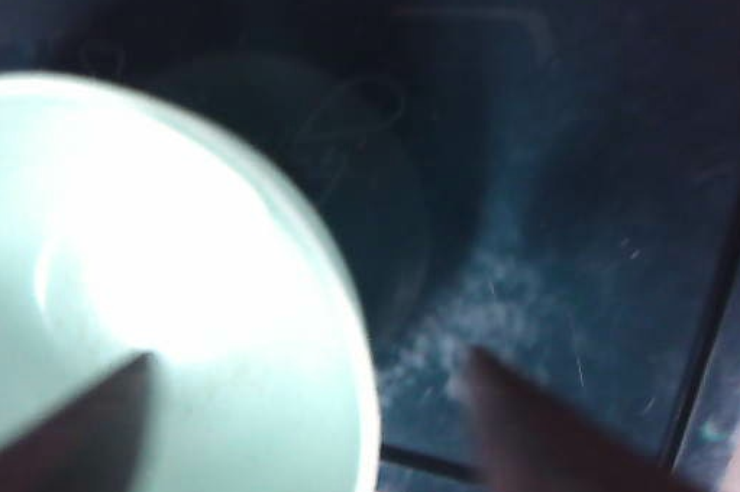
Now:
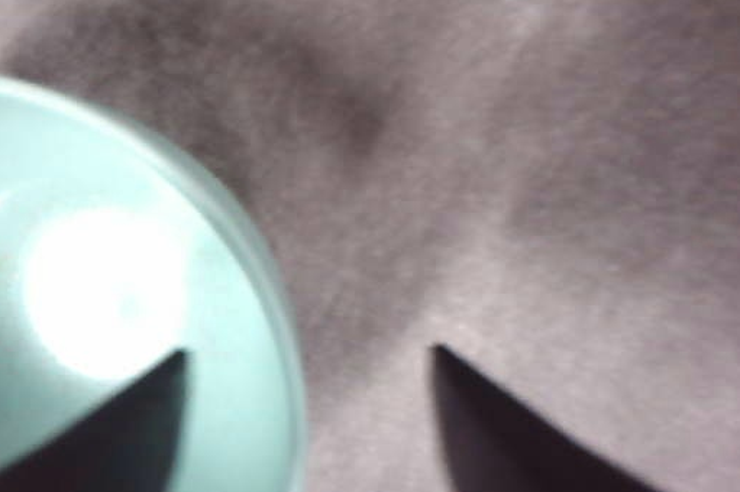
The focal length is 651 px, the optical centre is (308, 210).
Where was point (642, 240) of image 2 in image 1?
out of view
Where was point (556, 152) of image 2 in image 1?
out of view
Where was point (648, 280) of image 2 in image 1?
out of view
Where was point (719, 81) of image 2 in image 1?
out of view
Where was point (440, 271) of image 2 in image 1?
out of view
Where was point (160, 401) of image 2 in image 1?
on the gripper
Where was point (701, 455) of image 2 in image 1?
out of view
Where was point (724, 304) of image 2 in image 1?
out of view
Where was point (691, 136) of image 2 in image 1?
out of view
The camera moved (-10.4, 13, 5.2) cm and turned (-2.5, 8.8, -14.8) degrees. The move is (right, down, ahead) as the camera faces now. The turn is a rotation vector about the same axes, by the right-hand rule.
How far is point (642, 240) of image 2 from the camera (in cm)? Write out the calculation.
Match in image 1: out of view, so can't triangulate
Depth ≈ 15.0 cm
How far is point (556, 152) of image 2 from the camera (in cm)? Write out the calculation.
Match in image 1: out of view, so can't triangulate
Depth ≈ 14.7 cm
